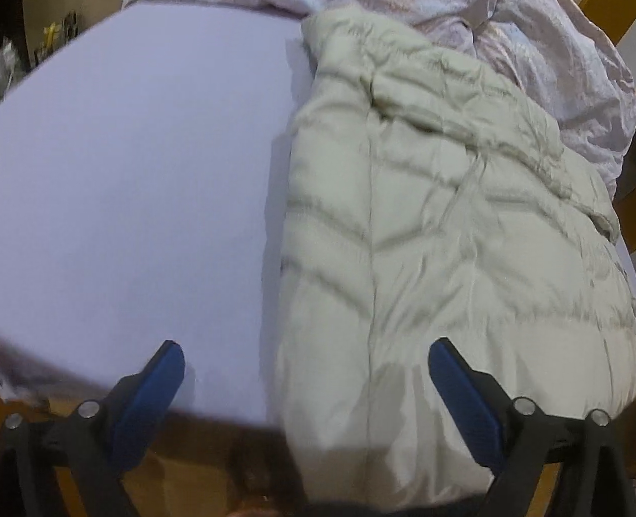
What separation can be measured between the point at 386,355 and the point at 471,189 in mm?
141

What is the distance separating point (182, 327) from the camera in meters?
0.136

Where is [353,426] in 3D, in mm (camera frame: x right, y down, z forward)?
(16, 71, 118)

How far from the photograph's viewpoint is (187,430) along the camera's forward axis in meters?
0.122

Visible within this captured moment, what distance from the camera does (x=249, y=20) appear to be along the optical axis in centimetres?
31.9

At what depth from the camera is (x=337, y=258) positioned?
0.478 ft

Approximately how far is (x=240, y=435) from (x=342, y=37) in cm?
31.1

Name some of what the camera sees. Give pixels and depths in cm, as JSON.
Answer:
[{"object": "quilted jacket", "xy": [452, 213], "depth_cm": 18.3}, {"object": "lavender bed", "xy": [118, 172], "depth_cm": 16.0}]

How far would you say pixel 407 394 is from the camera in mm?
126

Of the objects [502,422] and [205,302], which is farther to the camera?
[205,302]

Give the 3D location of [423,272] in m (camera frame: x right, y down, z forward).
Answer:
(0.055, 0.007, 0.157)

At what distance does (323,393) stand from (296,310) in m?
0.038

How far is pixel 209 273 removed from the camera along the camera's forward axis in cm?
15.4

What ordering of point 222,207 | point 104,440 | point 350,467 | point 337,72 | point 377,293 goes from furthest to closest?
point 337,72, point 222,207, point 377,293, point 350,467, point 104,440

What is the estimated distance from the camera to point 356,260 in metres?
0.150

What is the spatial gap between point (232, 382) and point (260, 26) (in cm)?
40.2

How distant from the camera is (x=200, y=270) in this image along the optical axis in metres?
0.154

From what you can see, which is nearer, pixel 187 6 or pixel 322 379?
pixel 322 379
